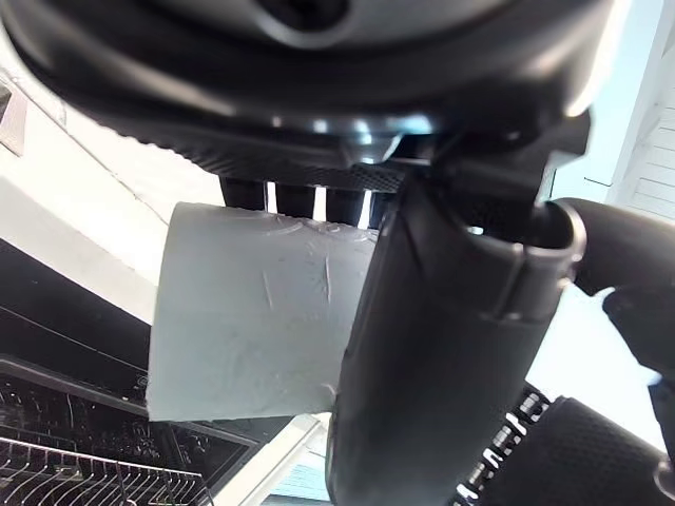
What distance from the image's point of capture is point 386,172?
0.070 meters

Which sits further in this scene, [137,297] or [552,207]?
[137,297]

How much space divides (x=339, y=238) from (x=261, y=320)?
0.034 metres

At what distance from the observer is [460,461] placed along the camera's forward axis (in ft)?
0.240

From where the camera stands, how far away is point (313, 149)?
59 millimetres

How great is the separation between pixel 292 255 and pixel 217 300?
2.4 cm

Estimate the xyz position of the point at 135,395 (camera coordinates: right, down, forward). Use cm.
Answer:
(-26.8, 16.4, 40.0)

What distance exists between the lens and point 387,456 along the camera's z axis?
0.244 feet

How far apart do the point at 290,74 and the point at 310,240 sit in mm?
55

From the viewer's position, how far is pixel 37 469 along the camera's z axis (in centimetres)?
40.0

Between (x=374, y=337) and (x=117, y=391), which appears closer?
(x=374, y=337)

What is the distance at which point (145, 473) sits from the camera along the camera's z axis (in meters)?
0.509

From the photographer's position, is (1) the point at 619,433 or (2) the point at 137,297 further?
(2) the point at 137,297

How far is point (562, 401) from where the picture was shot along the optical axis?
0.121m

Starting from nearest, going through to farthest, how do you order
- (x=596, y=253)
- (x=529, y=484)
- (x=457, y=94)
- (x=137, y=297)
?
(x=457, y=94)
(x=596, y=253)
(x=529, y=484)
(x=137, y=297)

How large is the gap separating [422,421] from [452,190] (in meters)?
0.049

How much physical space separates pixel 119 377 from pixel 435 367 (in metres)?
0.441

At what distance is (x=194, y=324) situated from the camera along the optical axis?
0.280ft

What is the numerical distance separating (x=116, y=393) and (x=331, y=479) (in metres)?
0.415

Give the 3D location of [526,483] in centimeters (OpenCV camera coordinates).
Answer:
(6.7, 8.3, 12.0)

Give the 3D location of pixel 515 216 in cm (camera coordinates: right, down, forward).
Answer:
(3.1, -0.9, 6.1)

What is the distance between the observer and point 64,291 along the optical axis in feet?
0.998

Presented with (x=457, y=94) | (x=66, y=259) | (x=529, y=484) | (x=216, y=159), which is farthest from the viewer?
(x=66, y=259)
